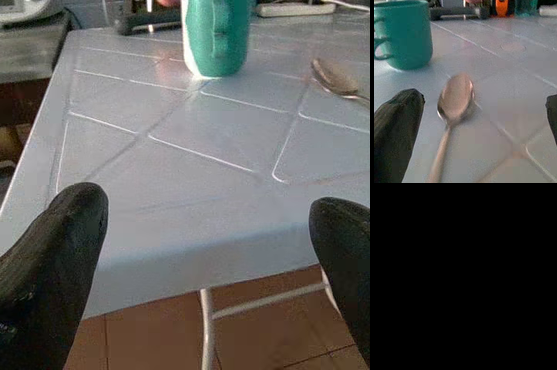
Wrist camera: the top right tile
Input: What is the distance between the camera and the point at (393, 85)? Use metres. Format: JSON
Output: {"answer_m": 0.251}
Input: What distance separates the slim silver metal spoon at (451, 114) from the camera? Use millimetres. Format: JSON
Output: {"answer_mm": 190}
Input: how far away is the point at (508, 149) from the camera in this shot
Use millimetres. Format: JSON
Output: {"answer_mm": 157}
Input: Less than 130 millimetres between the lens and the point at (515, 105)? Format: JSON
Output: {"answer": false}
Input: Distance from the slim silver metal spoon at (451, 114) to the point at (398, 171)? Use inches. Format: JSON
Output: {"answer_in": 4.6}
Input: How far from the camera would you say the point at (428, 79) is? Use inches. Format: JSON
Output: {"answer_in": 10.3}
